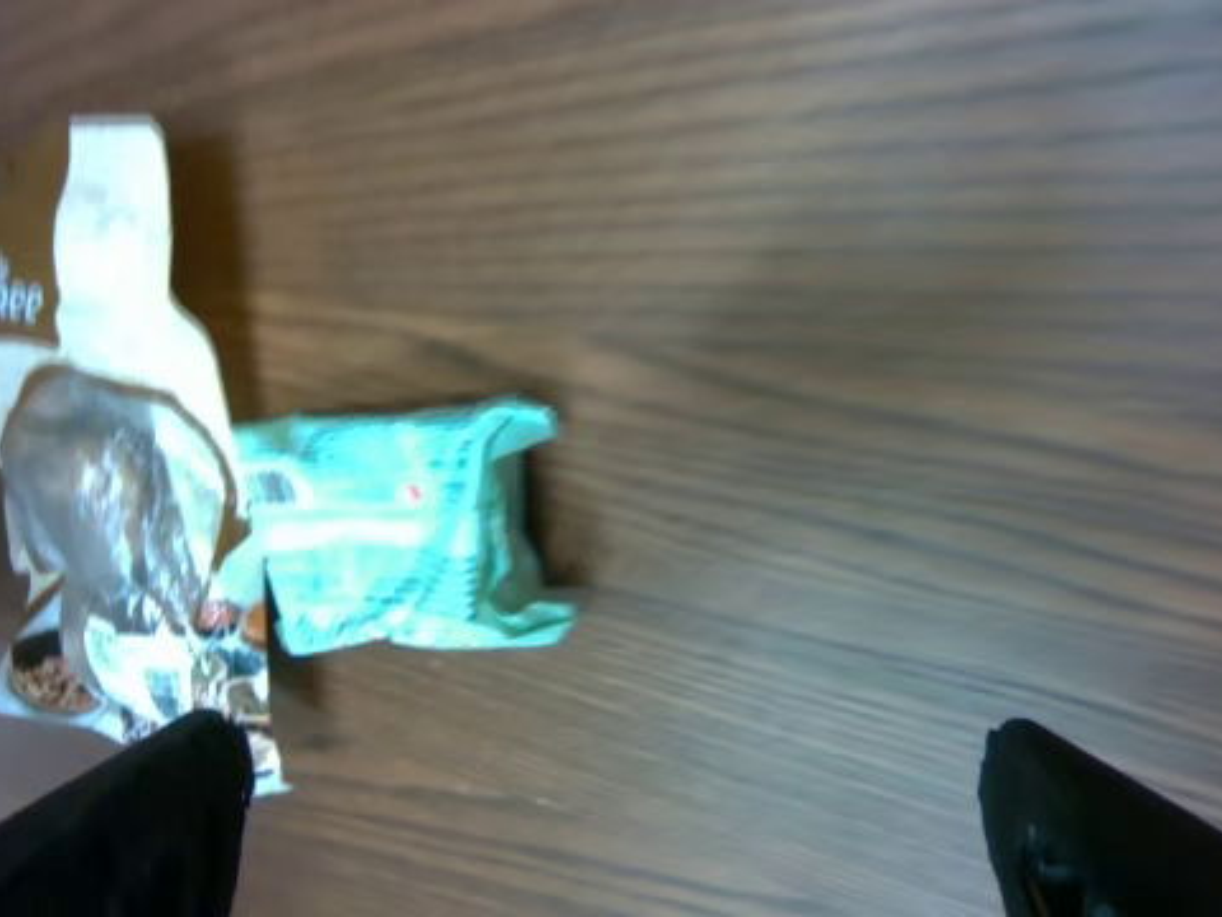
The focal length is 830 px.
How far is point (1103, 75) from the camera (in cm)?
15.9
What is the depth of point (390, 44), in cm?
21.5
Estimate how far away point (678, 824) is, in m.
0.260
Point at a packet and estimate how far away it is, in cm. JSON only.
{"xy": [388, 508], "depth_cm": 23.4}
